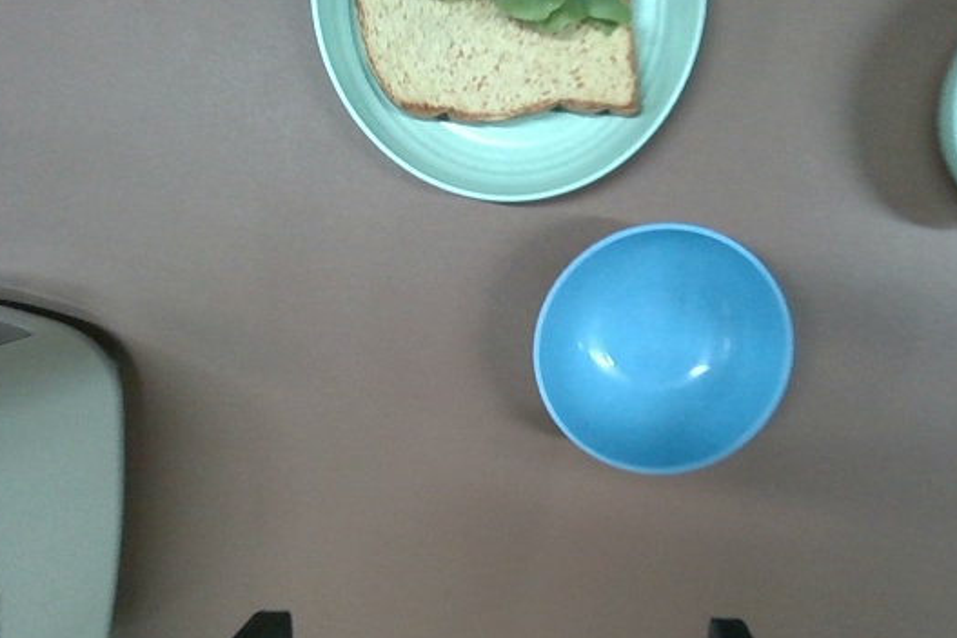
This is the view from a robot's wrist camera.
quick one: in the image, would the blue bowl located at (661, 355) go down or up to get to the plate located at (552, 153)?
[A] up
[B] down
A
Does the blue bowl located at (661, 355) span less than 200 millimetres in width?
[A] Yes
[B] No
A
